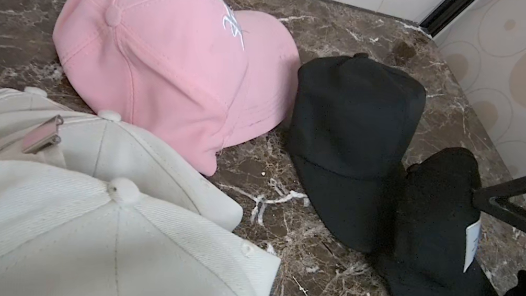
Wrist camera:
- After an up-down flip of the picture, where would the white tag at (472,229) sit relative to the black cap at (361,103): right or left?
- Right.
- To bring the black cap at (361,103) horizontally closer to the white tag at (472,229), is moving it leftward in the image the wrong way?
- Yes.
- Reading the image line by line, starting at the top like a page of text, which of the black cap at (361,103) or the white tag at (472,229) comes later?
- The white tag.
